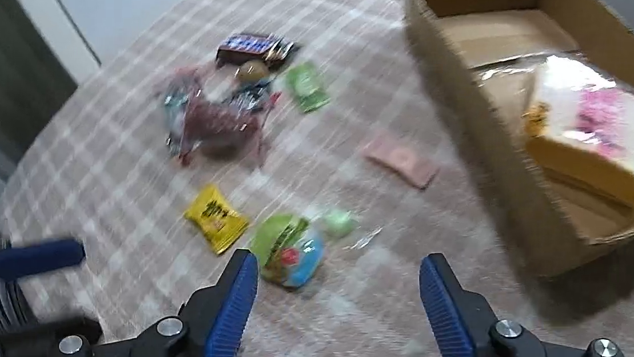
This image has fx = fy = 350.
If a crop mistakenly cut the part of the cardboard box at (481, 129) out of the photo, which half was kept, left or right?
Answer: Left
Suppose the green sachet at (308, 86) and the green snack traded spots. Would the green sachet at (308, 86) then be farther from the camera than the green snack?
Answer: No
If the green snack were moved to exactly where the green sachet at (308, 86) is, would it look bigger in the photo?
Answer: No
